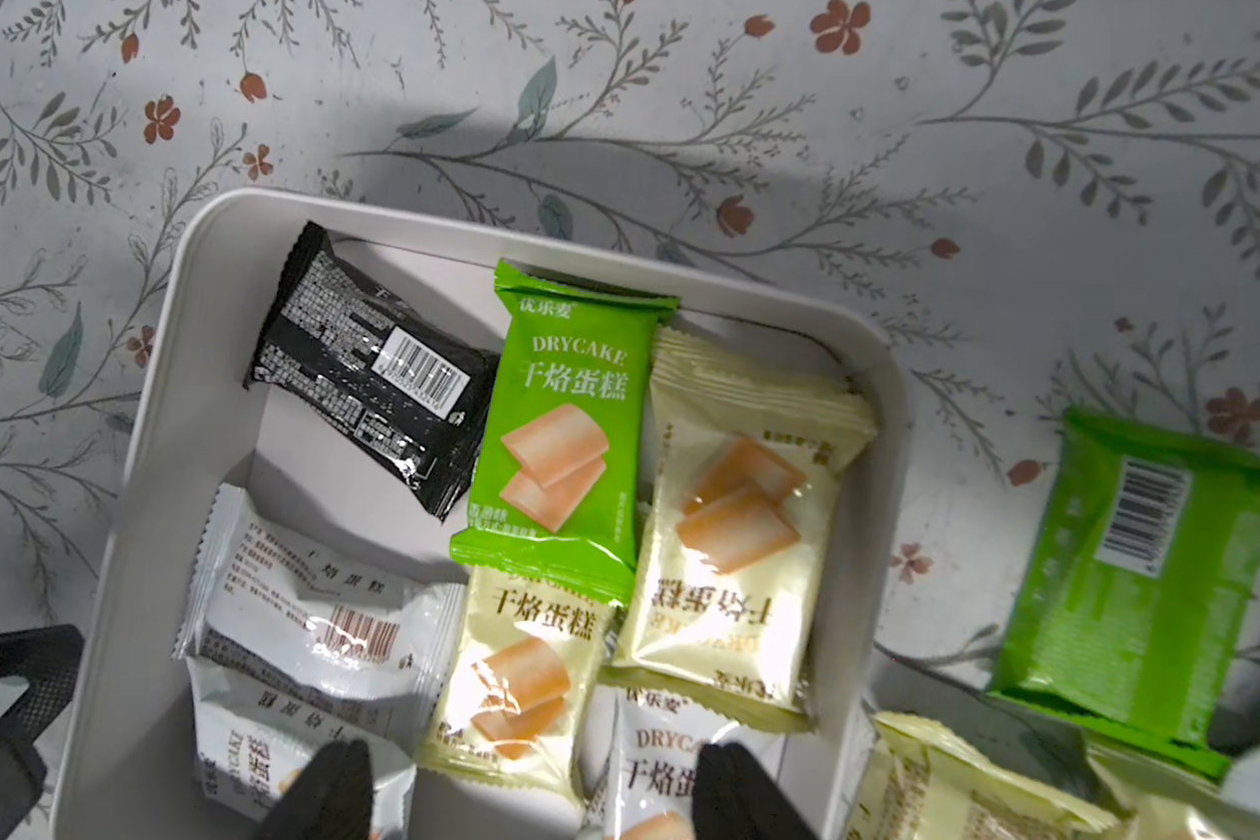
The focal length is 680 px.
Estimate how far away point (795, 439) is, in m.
0.16
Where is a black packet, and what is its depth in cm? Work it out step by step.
Position in the image: (378, 384)
Edges: (335, 429), (416, 318)
Apparent size = √((416 - 335)² + (429 - 318)²) = 137 px
Physical size ≈ 4.1 cm
Distance from the camera = focal length · physical size / apparent size = 680 · 4.1 / 137 = 20.4 cm
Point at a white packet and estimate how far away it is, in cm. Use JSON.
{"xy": [648, 805], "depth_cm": 18.3}
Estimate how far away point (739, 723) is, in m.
0.18
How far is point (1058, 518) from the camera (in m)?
0.18
